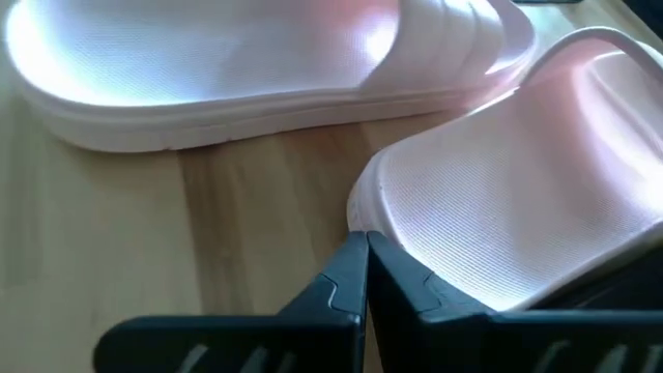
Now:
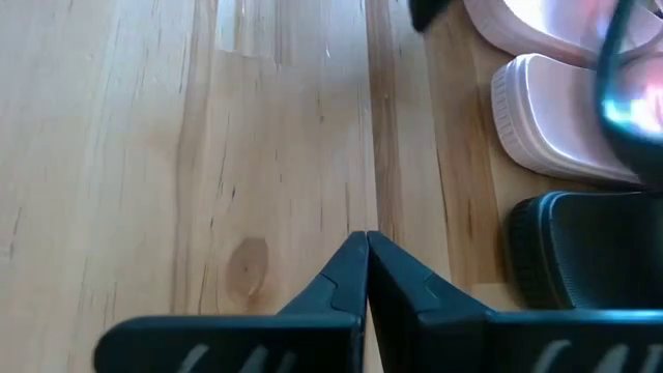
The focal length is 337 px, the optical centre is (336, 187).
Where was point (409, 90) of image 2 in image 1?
[261, 228]
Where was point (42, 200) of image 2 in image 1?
out of view
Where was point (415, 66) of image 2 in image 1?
[267, 184]
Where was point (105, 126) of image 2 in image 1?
out of view
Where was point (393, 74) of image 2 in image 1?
[228, 213]
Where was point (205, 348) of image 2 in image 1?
on the gripper
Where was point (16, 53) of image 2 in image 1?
out of view
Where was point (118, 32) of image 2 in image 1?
out of view
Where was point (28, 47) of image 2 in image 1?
out of view
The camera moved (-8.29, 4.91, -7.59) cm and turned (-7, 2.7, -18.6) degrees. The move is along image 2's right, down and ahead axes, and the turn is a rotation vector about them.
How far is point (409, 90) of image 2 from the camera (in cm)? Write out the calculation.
Same point in image 1: (261, 228)
Lens distortion: small
Without the rotation = (261, 228) rotated by (7, -2.7, 18.6) degrees = (242, 159)
Disparity in x = 242 - 409 = -167 px
Pixels from centre = 242 - 336 = -94 px
Depth = (focal length * move right - pixels from centre * move ahead) / disparity = (337 * (-8.29) - (-94) * (-7.59)) / (-167) = (-2793.73 - 713.46) / (-167) = -3507.19 / (-167) = 21.0 cm
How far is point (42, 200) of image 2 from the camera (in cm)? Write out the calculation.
Same point in image 1: out of view, so can't triangulate
Depth ≈ 12.3 cm
